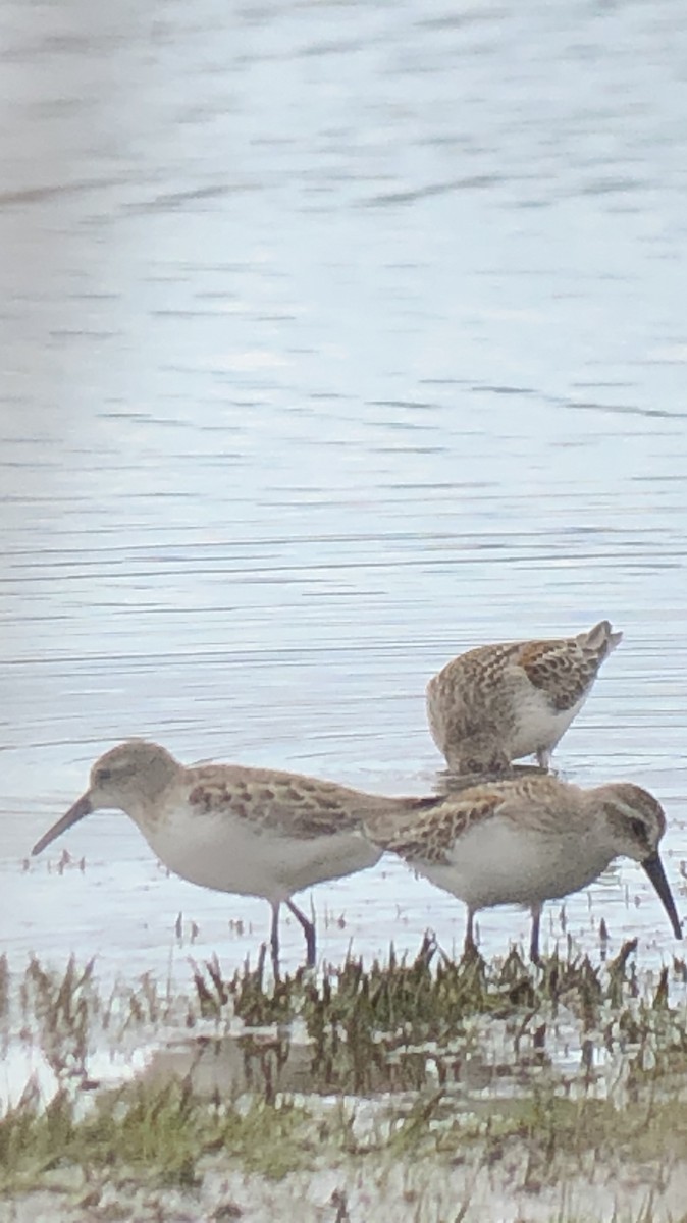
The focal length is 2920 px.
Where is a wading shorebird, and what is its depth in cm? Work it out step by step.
Position in the image: (238, 823)
Edge pixels: (87, 790), (376, 856)
Span in pixels = √((376 − 87)² + (856 − 790)²) = 296 px
Actual span ≈ 12.5 cm
Depth = focal length × actual span / span in pixels = 2920 × 12.5 / 296 = 123.3 cm
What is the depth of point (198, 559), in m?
1.26
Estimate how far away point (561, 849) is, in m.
1.25
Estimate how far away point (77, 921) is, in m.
1.20
